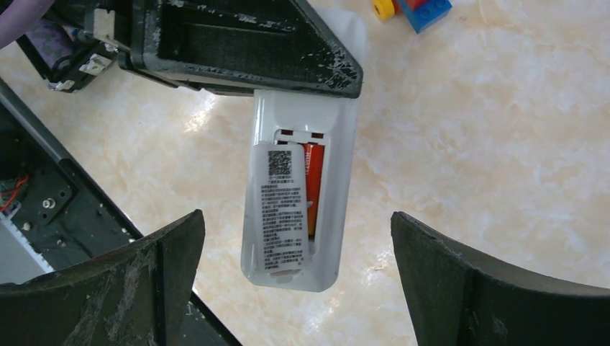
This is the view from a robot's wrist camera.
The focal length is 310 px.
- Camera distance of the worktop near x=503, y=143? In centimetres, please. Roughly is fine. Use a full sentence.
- From where the picture was taken, the worktop near x=503, y=143 is about 32 centimetres away.
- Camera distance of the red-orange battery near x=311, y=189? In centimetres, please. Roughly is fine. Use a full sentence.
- From where the picture was taken, the red-orange battery near x=311, y=189 is about 14 centimetres away.
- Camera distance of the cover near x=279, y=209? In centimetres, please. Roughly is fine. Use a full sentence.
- From where the picture was taken, the cover near x=279, y=209 is about 14 centimetres away.
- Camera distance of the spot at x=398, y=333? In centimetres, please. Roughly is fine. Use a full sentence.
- From where the picture was taken, the spot at x=398, y=333 is about 35 centimetres away.
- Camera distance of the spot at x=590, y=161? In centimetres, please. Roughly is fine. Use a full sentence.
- From where the picture was taken, the spot at x=590, y=161 is about 31 centimetres away.
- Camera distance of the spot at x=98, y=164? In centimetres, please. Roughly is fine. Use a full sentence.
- From where the picture was taken, the spot at x=98, y=164 is about 40 centimetres away.
